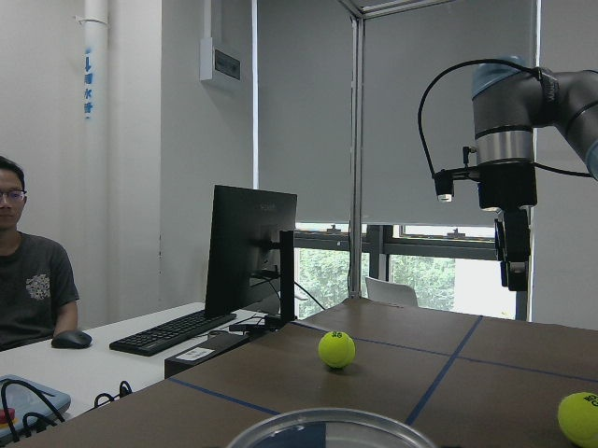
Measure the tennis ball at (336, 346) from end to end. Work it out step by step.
True size ≈ 6.5 cm
Opposite edges: (336, 331), (336, 368)
Size in pixels = 368 - 331 = 37 px
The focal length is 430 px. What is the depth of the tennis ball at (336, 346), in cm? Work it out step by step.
Depth = focal length × true size / size in pixels = 430 × 6.5 / 37 = 75.5 cm
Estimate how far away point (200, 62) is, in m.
2.520
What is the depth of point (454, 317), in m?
1.182
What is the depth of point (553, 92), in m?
0.580
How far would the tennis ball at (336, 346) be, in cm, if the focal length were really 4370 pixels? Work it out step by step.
Depth = focal length × true size / size in pixels = 4370 × 6.5 / 37 = 767.7 cm
